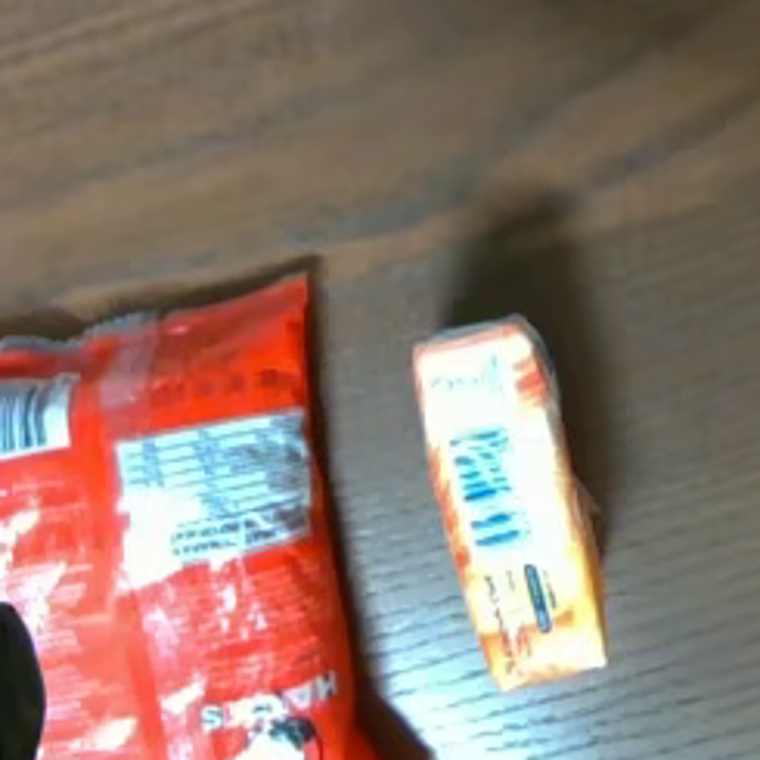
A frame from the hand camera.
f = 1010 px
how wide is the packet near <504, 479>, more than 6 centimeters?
No

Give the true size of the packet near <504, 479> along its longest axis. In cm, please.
7.6 centimeters

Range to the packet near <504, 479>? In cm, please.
20.8 centimeters

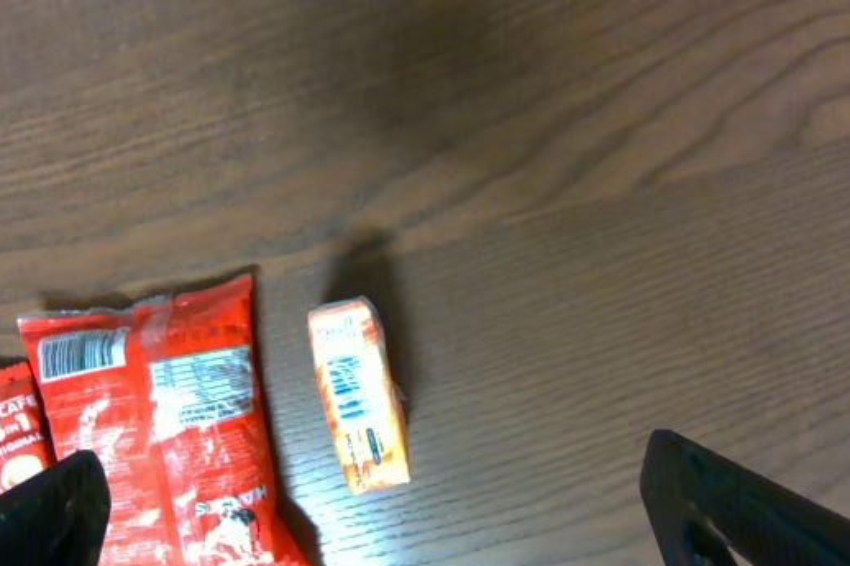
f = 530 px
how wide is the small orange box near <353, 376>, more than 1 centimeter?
Yes

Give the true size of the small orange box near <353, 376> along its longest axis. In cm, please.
7.6 centimeters

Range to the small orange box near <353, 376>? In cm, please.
20.7 centimeters

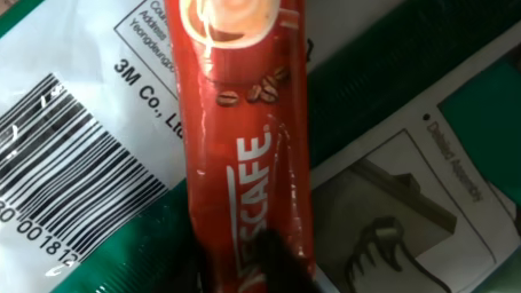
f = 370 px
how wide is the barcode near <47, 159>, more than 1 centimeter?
Yes

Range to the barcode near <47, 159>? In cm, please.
7.9 centimeters

